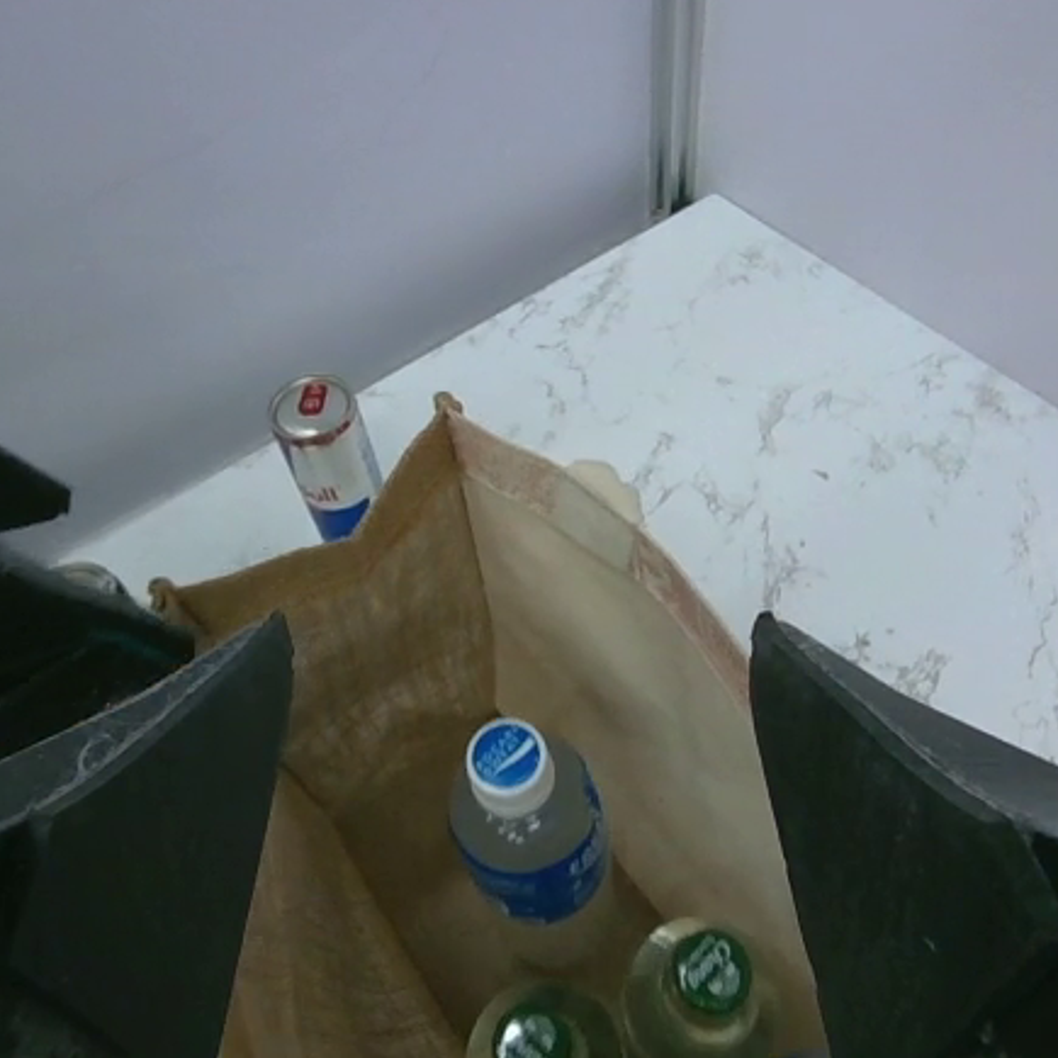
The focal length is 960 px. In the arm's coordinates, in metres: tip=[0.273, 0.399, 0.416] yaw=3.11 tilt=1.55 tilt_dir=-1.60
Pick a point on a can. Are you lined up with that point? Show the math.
Can: at (317, 421)
Where the gripper would land, going straight down: (582, 1009)
Gap right in the picture ≈ -0.141 m
Gap up in the picture ≈ 0.313 m
Picture right, in the arm's axes = (cos(yaw), sin(yaw)) = (cos(3.11), sin(3.11)) = (-1.000, 0.032)
Picture up, in the arm's axes = (-sin(yaw), cos(yaw)) = (-0.032, -1.000)
Move = gap right · picture right + gap up · picture up = -0.141 · (-1.000, 0.032) + 0.313 · (-0.032, -1.000) = (0.131, -0.318) m
New position = tip + move = (0.273, 0.399) + (0.131, -0.318) = (0.404, 0.081) m
Length of the move = √(0.131² + (-0.318)²) = 0.344 m
Lined up (within 0.02 m)? 0.344 ≥ 0.02, so no
